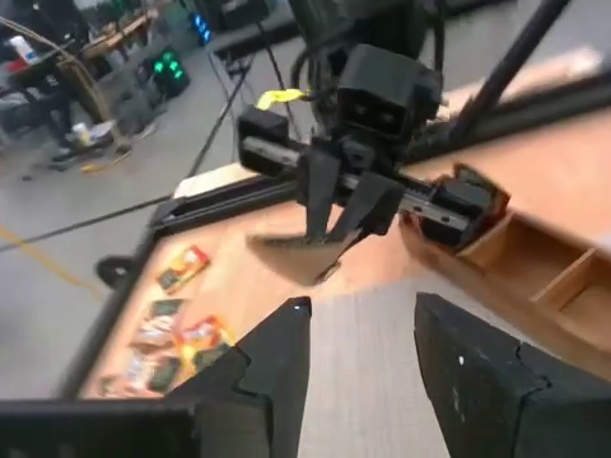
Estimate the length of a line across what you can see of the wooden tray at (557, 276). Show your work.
True size ≈ 9.0 cm
Edges: (534, 339), (573, 236)
Size in pixels = √((573 - 534)² + (339 - 236)²) = 110 px
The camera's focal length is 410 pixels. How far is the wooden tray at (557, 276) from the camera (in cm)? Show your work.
Depth = focal length · true size / size in pixels = 410 · 9.0 / 110 = 33.5 cm
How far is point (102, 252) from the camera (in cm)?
269.9
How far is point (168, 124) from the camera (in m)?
4.137
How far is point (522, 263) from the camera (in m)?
0.383
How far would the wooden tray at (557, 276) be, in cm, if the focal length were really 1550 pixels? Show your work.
Depth = focal length · true size / size in pixels = 1550 · 9.0 / 110 = 126.8 cm
